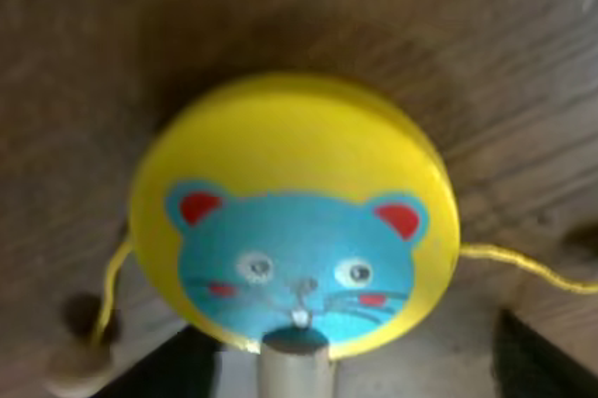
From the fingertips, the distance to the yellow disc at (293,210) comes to 0.04m.
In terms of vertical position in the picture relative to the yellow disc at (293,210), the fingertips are further down.
